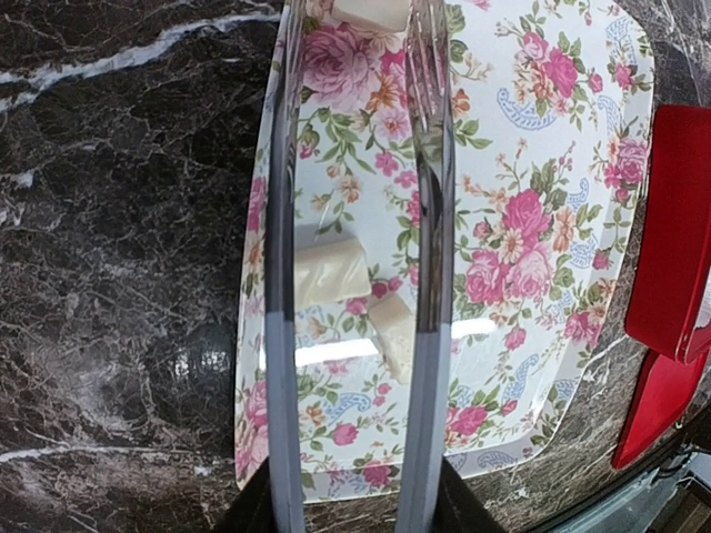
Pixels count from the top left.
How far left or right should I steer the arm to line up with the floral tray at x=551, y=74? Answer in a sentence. For the fingers to line up with the floral tray at x=551, y=74, the hand should shift 10.0 cm right.
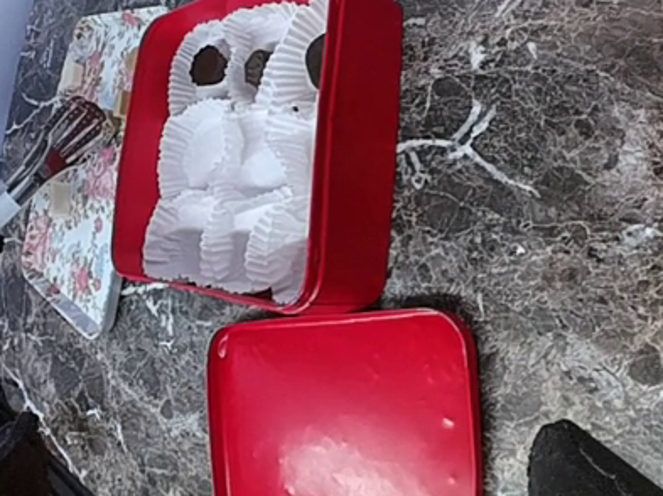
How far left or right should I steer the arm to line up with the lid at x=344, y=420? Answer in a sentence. For the fingers to line up with the lid at x=344, y=420, the hand should shift 3.1 cm right.
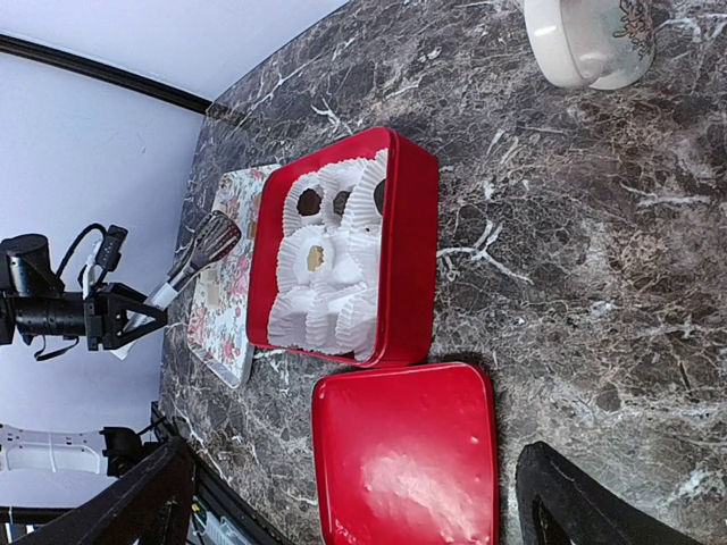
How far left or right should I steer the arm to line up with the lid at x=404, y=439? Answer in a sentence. For the fingers to line up with the lid at x=404, y=439, the hand should shift 4.0 cm right.
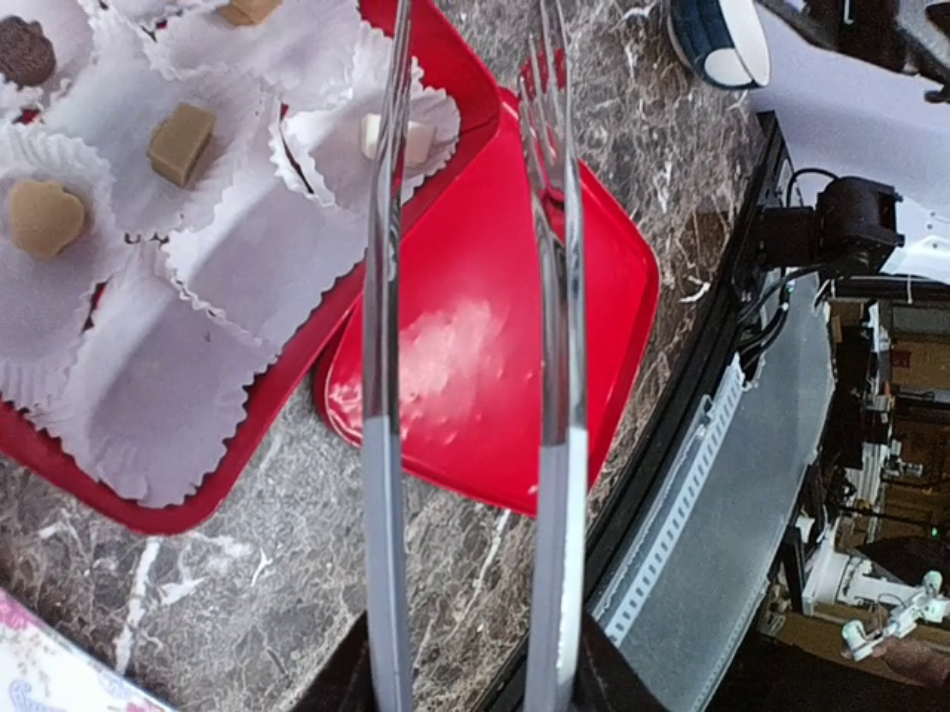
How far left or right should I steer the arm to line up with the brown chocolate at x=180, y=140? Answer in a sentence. For the fingers to line up with the brown chocolate at x=180, y=140, the hand should shift 9.4 cm left.
